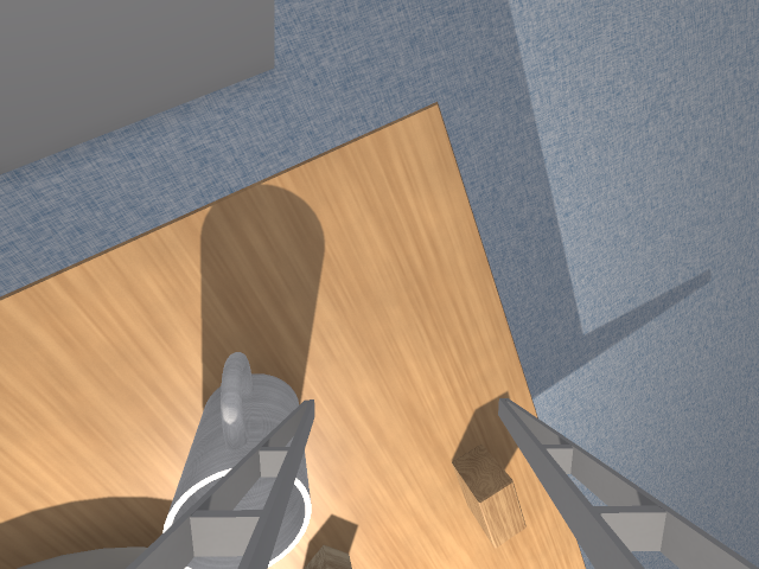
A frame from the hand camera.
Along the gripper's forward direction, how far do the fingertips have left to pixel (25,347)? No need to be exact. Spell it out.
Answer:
Eighty-five millimetres
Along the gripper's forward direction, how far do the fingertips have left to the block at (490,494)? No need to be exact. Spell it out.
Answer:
One hundred forty-three millimetres
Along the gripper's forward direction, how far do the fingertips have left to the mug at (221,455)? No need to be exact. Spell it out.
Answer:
Forty-six millimetres
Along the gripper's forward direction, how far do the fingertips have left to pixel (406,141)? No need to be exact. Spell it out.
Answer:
One hundred forty-three millimetres
